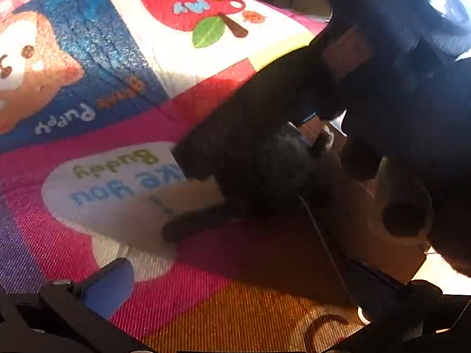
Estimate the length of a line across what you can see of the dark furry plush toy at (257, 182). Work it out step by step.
Actual span: about 12.7 cm
Endpoints: (162, 235), (332, 142)
Span in the image = sqrt((332 - 162)^2 + (235 - 142)^2) = 194 px
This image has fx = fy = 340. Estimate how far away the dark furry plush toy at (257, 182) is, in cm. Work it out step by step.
Distance from the camera = focal length * actual span / span in the image = 340 * 12.7 / 194 = 22.3 cm
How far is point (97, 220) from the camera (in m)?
0.199
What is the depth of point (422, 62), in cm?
9.7
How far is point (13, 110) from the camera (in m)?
0.281
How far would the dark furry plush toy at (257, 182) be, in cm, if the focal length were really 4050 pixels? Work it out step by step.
Distance from the camera = focal length * actual span / span in the image = 4050 * 12.7 / 194 = 265.1 cm
